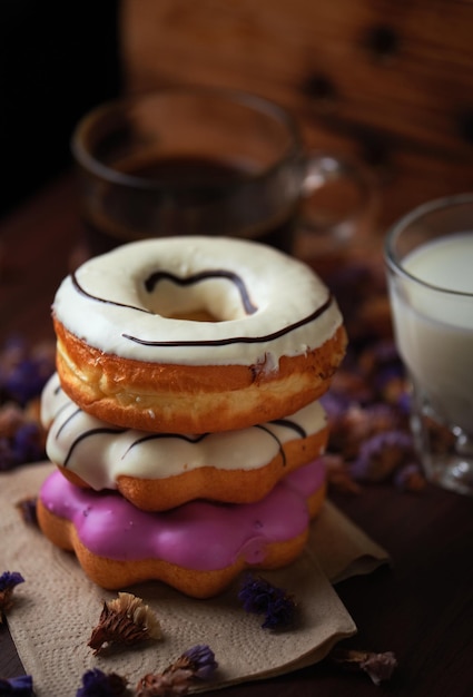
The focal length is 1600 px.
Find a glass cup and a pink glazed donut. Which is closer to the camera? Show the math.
Glass cup: pixel (203, 169), depth ≈ 67.1 cm
Pink glazed donut: pixel (179, 533), depth ≈ 49.3 cm
Comparison: 49.3 < 67.1
Closer to the camera: pink glazed donut
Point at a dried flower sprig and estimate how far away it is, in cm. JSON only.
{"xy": [179, 674], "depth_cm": 46.6}
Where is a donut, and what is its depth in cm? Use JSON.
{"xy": [195, 334], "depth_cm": 47.7}
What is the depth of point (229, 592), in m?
0.502
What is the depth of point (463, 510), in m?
0.558
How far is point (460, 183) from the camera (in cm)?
71.2
